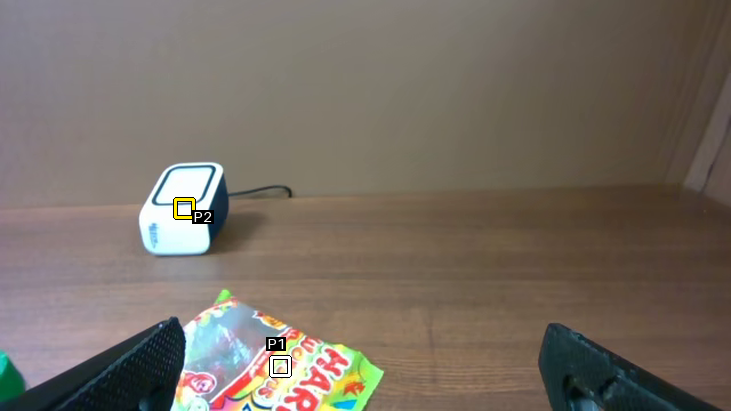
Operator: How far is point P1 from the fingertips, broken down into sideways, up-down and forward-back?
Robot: Left: 6 centimetres / down: 15 centimetres / forward: 13 centimetres.
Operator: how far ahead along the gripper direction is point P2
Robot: 35 centimetres.
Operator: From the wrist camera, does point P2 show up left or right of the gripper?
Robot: Left.
